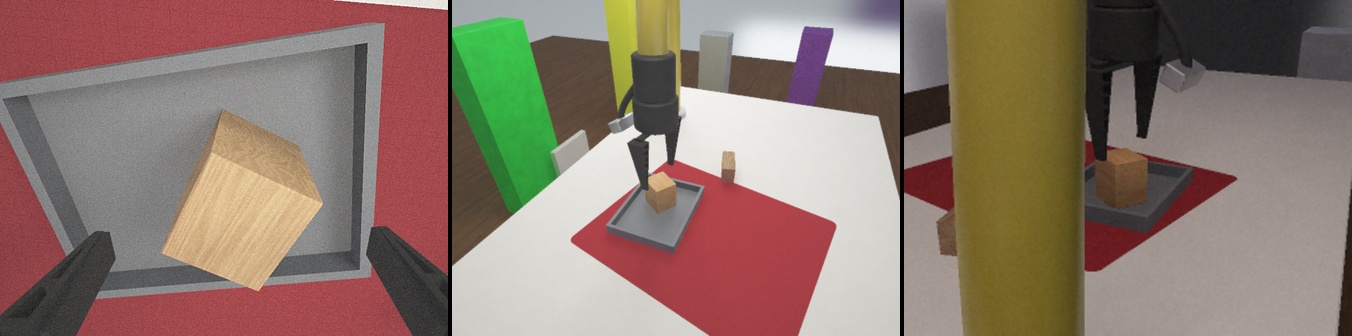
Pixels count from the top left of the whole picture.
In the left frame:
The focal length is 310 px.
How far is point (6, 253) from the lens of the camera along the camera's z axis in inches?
8.99

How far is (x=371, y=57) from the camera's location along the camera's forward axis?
13.4 cm

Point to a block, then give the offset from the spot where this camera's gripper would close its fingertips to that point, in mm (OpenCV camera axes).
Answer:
[243,204], offset (2, -14, 5)

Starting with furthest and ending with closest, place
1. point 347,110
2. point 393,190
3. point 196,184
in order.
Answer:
1. point 393,190
2. point 347,110
3. point 196,184

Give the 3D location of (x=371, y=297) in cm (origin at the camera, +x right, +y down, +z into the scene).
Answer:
(11.0, 9.6, 22.4)

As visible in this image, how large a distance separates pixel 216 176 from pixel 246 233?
0.028m

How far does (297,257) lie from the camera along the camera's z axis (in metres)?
0.206

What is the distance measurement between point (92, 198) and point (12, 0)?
11.3 centimetres

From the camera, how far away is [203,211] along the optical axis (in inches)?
4.81

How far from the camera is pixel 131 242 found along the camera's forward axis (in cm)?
21.2

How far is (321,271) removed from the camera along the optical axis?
192 mm

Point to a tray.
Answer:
[164, 129]

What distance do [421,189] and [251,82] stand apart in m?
0.123

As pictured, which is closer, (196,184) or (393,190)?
(196,184)

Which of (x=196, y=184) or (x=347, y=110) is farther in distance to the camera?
(x=347, y=110)

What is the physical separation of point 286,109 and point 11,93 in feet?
0.456

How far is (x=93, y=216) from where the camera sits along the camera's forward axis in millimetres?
205

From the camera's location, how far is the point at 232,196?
0.388ft

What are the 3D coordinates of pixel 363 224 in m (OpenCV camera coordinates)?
(0.080, 0.032, 0.173)
